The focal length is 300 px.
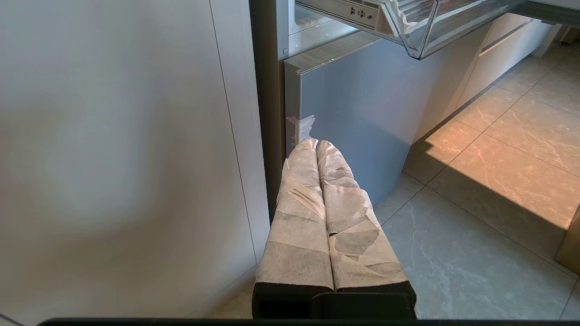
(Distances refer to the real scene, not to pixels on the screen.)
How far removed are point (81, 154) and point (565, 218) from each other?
1.660m

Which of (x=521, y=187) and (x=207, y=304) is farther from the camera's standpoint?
(x=521, y=187)

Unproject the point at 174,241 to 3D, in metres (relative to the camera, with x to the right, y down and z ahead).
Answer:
(-0.247, 0.172, 0.662)

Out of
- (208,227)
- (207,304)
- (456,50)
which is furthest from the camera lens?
(456,50)

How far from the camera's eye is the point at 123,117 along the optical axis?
438 mm

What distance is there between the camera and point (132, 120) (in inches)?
17.69

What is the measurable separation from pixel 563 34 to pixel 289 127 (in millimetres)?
2896

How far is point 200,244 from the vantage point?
730mm

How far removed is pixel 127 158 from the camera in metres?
0.479

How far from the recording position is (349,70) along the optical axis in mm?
603

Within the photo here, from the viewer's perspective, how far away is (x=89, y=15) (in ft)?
1.132

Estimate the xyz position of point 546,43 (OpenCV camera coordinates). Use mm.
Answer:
(1952, -895, 2251)

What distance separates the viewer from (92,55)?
0.369m

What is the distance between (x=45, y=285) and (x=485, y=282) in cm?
124.7

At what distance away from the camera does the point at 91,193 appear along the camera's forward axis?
18.63 inches

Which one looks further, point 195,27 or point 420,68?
point 420,68

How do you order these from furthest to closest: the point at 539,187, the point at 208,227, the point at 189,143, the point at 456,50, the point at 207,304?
the point at 539,187 → the point at 456,50 → the point at 207,304 → the point at 208,227 → the point at 189,143

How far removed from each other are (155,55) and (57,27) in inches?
4.31

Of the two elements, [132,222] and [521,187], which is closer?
[132,222]

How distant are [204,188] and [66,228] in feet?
0.784

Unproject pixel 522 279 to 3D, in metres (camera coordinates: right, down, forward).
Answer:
(0.836, 0.414, 1.053)

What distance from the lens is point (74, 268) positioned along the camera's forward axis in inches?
20.85

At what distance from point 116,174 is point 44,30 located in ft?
0.734
